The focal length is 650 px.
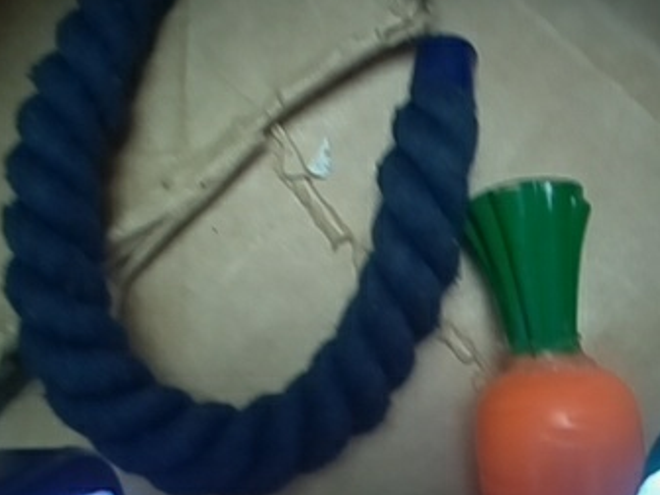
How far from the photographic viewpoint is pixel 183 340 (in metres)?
0.138

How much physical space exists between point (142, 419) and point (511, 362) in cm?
6.7

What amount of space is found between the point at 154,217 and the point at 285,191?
27 mm

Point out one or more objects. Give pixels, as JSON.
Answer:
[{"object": "dark blue rope", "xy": [246, 429]}]

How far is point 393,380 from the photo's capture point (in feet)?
0.394

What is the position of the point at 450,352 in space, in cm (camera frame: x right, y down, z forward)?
(2.4, 2.1, 13.1)

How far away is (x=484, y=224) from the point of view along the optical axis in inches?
4.61

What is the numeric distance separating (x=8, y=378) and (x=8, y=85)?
0.065m

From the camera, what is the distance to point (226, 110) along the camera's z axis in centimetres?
13.9

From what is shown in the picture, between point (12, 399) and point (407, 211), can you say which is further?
point (12, 399)

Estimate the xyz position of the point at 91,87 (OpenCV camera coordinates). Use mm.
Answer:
(-47, -31, 128)

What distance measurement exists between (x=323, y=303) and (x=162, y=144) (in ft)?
0.159

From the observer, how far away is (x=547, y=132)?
0.132 metres

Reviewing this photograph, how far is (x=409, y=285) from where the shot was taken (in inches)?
4.52

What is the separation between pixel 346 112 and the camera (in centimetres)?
13.6

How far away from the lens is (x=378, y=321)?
0.116 m
